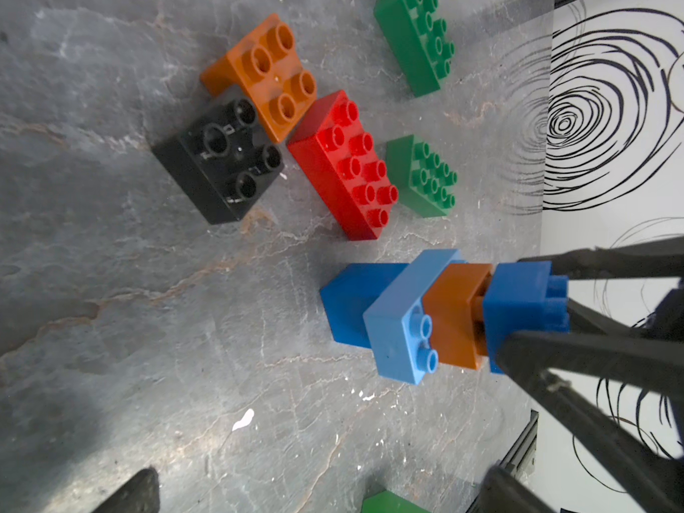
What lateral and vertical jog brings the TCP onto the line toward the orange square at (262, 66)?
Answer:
0.8 inches left, 4.0 inches up
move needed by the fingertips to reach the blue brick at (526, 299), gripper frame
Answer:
2.8 inches right, 1.3 inches up, 1.6 inches forward
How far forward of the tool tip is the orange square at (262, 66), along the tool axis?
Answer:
about 3.2 inches
